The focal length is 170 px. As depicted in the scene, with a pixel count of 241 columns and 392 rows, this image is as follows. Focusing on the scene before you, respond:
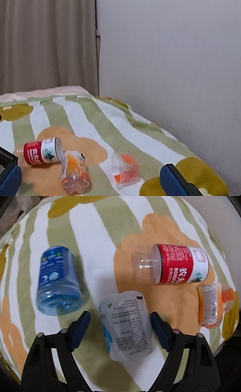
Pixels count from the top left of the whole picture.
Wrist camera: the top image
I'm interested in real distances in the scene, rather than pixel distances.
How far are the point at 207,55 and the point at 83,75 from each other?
3.093 ft

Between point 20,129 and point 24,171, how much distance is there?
19.2 cm

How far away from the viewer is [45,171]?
0.334 m

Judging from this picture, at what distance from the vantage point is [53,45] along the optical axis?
108.6 centimetres

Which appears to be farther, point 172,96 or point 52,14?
point 52,14

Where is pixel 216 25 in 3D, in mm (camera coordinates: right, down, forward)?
(348, -261, 473)

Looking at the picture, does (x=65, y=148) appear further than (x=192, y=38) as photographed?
No

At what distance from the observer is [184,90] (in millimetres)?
640

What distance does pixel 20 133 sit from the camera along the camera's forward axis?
1.507ft

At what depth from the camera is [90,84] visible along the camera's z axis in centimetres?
126.0

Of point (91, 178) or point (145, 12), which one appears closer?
point (91, 178)

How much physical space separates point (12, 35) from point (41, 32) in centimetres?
21.1

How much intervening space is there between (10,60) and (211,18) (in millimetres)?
1173

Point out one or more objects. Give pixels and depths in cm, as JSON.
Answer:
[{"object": "white wall", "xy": [197, 43], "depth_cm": 55.7}, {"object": "red cup", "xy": [128, 170], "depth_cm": 32.9}]

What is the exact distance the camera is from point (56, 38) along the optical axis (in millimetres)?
1088

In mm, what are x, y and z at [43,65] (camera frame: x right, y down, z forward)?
(-535, -244, 1080)

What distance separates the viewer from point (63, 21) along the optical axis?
107.7cm

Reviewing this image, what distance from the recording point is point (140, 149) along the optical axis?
44.6cm
